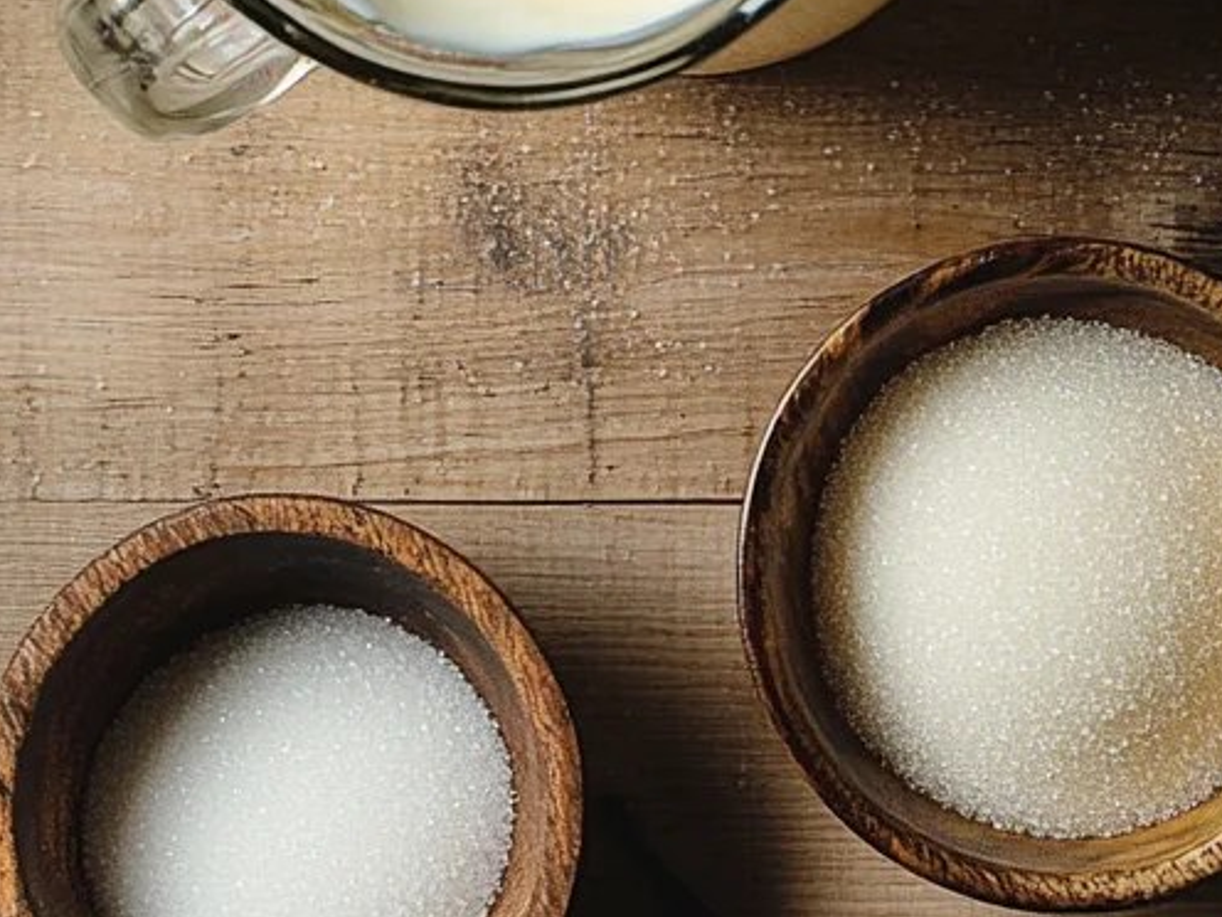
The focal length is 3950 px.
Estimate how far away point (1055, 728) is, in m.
0.58
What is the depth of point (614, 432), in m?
0.60
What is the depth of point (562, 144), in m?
0.60
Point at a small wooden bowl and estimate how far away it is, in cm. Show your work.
Location: (1124, 306)
Endpoints: (1053, 908), (1072, 240)
Apparent size = sqrt((1072 - 1053)^2 + (908 - 240)^2) = 668 px
Physical size ≈ 9.7 cm
Depth = focal length * physical size / apparent size = 3950 * 9.7 / 668 = 57.4 cm
